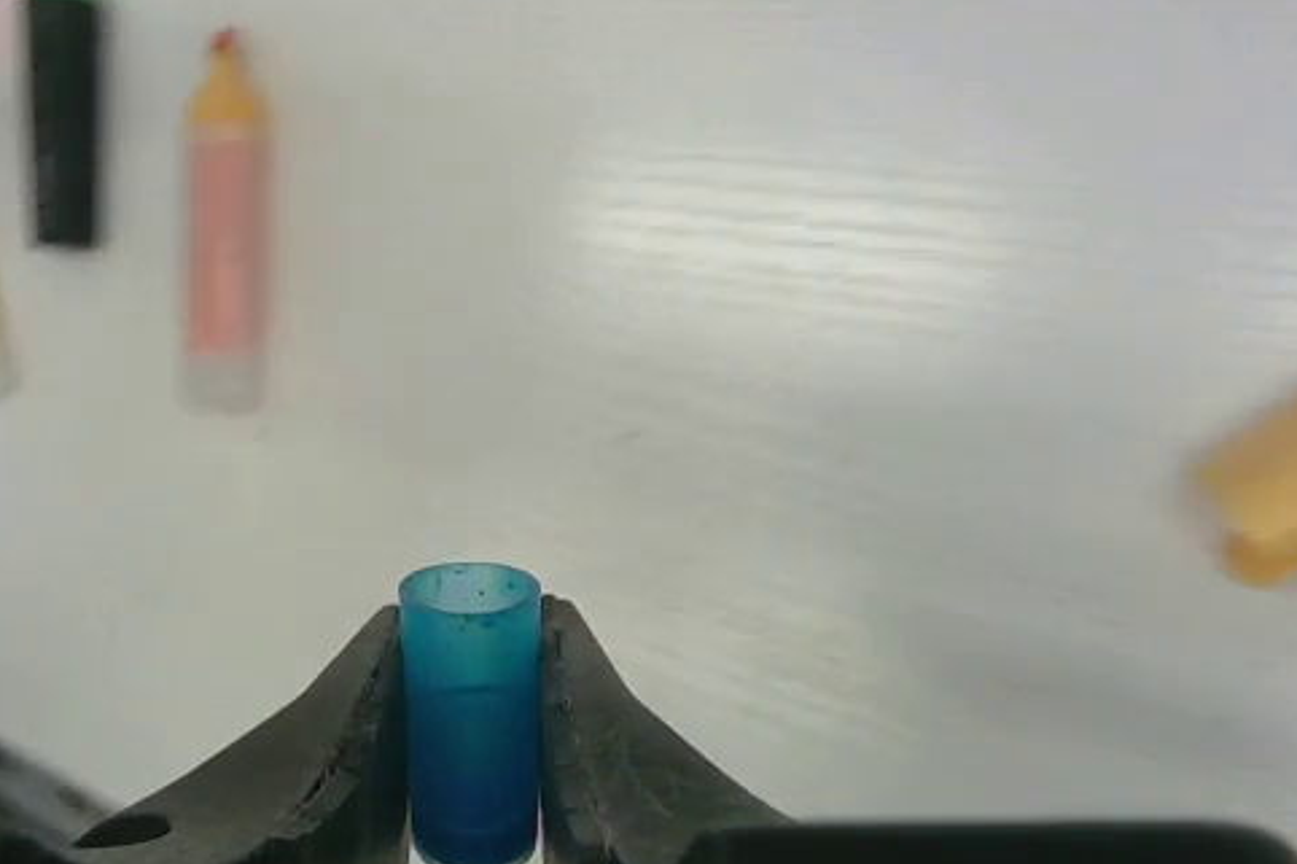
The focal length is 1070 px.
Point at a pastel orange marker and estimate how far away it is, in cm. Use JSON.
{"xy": [227, 114], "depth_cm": 28.8}
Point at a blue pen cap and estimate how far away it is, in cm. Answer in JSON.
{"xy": [466, 617], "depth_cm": 11.8}
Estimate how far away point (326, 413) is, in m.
0.286
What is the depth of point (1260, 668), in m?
0.184
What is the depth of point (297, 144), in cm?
28.5
